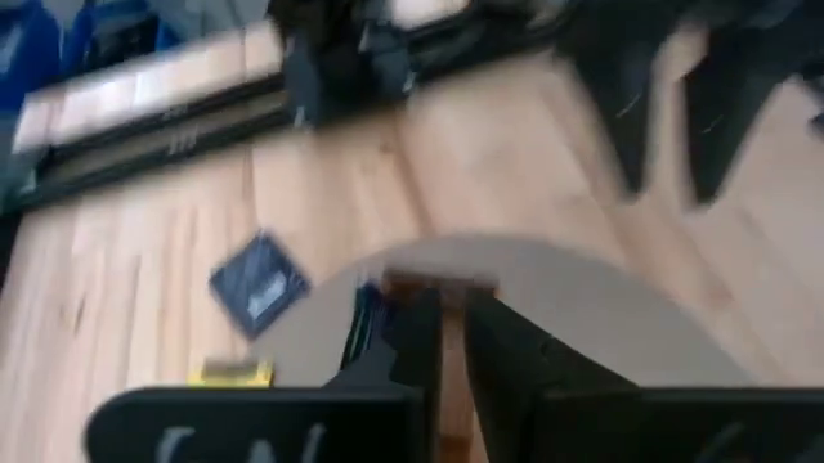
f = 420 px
[INFO] required jaw opening for the dark blue tea packet (centimetres): 6.0
[INFO] range to the dark blue tea packet (centimetres): 33.0
